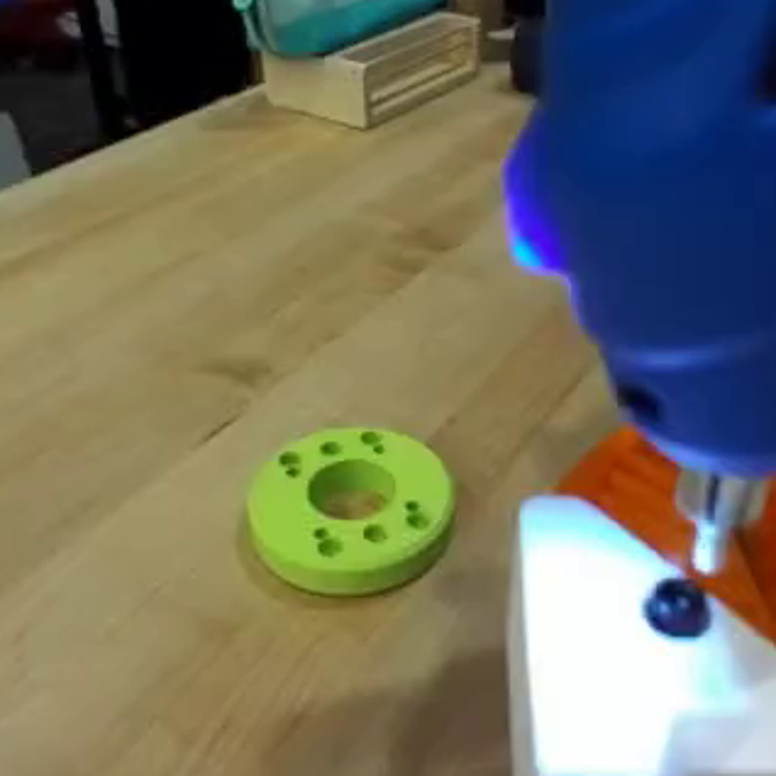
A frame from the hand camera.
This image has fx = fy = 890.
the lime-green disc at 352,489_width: 86 mm
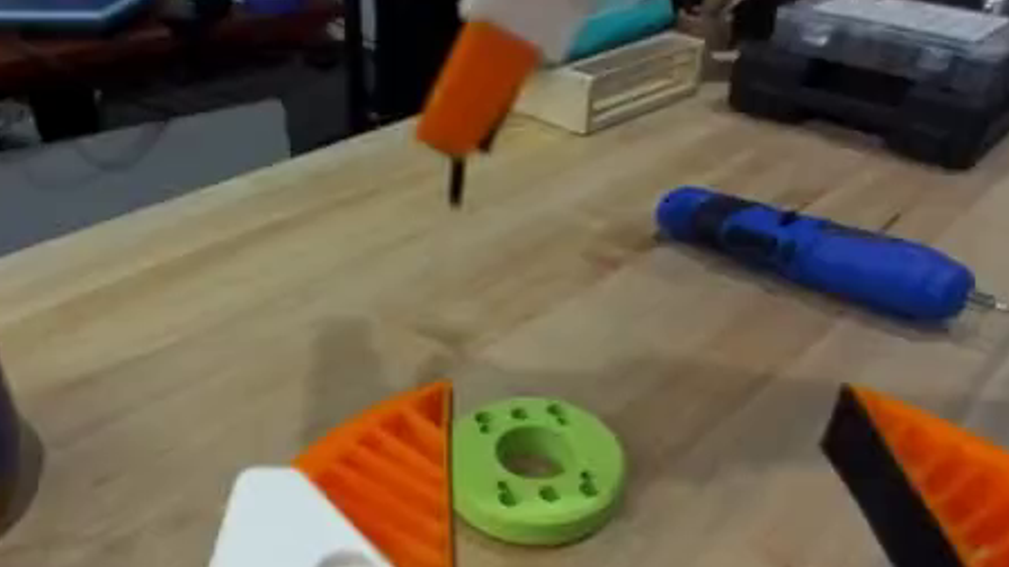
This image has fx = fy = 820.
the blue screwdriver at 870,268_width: 43 mm
